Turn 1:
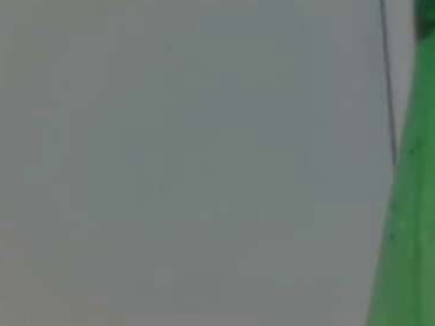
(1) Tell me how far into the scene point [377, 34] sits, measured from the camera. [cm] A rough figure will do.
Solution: 31
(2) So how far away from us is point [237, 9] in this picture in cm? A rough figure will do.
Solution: 28
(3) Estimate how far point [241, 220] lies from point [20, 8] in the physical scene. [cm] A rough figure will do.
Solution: 12
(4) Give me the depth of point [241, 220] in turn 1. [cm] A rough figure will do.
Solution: 30
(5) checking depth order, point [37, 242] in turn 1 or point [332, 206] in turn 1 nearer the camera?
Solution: point [37, 242] in turn 1
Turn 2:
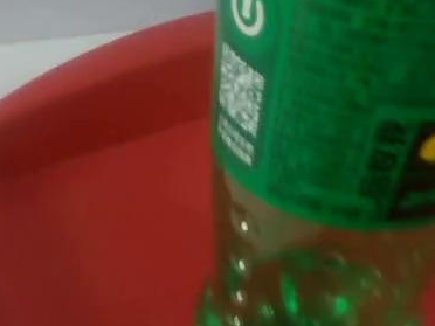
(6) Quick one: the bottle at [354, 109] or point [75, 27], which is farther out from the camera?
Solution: point [75, 27]
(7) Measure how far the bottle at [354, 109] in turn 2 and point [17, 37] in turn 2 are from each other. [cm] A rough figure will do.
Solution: 25
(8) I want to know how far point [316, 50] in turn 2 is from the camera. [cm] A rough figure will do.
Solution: 10
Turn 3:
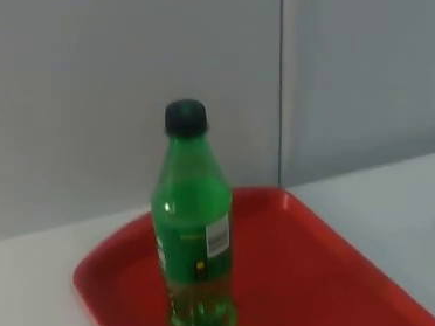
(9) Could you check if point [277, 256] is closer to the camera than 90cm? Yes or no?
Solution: yes
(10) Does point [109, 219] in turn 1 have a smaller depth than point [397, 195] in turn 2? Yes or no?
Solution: no
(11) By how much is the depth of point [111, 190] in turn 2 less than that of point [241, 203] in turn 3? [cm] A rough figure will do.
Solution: 49
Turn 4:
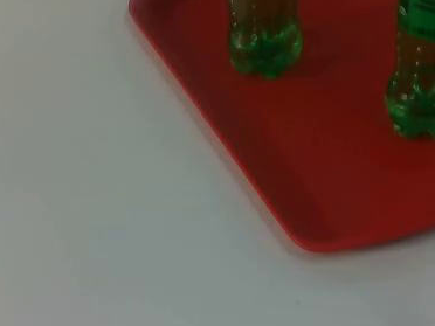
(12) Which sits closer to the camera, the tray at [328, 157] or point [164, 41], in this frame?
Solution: tray at [328, 157]
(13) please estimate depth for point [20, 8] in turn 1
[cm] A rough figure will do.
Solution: 24
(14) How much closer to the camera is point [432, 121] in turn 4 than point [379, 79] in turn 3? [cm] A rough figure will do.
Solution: 28
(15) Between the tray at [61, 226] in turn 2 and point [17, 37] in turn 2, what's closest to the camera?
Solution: tray at [61, 226] in turn 2
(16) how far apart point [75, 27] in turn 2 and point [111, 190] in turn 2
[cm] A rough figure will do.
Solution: 10
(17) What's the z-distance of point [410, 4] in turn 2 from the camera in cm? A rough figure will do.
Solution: 9
